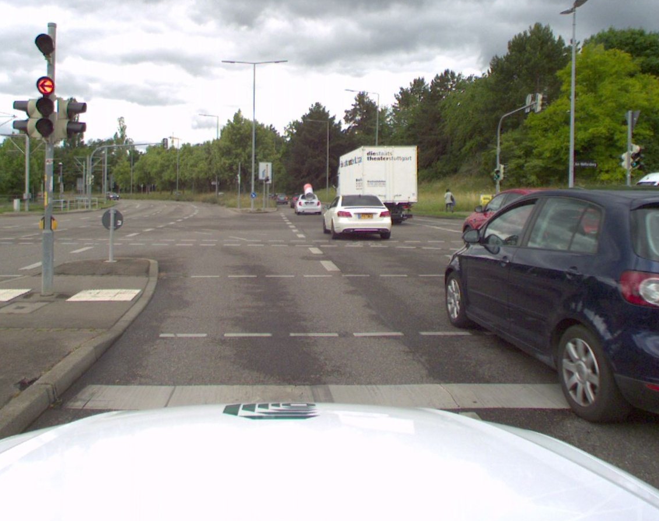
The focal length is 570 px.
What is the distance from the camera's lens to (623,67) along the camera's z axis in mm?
47325

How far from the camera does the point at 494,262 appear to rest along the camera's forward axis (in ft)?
18.0

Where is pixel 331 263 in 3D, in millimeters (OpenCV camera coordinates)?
(-27, 36, 11831)

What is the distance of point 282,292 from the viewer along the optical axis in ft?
28.0

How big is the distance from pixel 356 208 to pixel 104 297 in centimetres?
1056

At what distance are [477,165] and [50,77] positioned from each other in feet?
200

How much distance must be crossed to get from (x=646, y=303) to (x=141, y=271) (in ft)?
28.1

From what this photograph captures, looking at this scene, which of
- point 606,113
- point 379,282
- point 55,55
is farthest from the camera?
point 606,113

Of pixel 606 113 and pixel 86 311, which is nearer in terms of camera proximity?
pixel 86 311

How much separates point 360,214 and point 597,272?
44.5ft

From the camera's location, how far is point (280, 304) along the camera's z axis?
7764 millimetres

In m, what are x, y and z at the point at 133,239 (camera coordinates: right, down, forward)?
(-6.44, -0.66, 17.86)

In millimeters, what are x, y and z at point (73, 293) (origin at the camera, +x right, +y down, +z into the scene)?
(-3788, 481, 8057)

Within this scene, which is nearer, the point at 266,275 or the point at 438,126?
the point at 266,275

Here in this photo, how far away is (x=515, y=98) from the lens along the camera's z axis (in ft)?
172

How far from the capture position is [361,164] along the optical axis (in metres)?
26.5

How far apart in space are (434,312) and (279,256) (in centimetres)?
642

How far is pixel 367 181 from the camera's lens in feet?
85.6

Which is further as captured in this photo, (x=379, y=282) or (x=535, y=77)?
(x=535, y=77)

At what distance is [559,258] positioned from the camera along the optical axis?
442 centimetres

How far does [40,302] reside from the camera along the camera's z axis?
738 cm

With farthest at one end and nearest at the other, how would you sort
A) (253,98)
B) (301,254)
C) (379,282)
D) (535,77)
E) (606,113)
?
1. (535,77)
2. (606,113)
3. (253,98)
4. (301,254)
5. (379,282)

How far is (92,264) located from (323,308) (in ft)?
18.1
